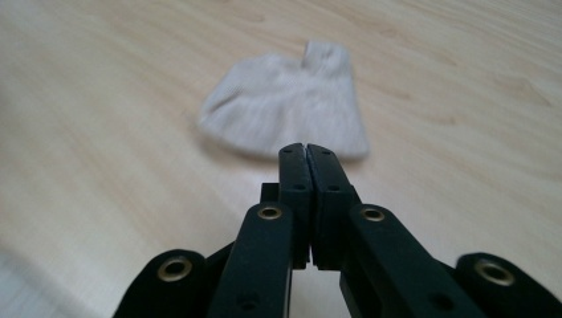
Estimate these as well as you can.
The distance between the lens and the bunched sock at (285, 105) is 16 cm.
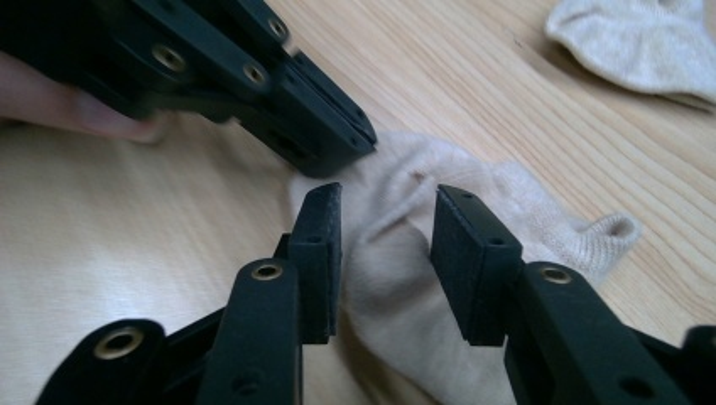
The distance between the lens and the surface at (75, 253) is 11 cm.
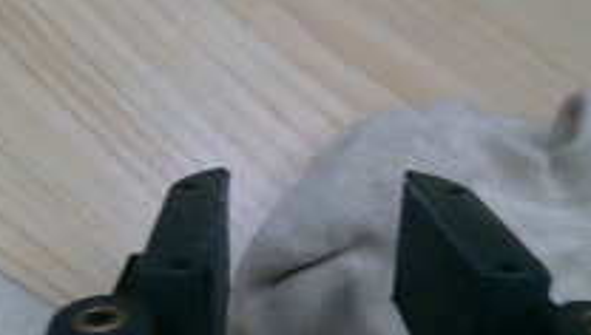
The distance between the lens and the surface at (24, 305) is 12 cm.
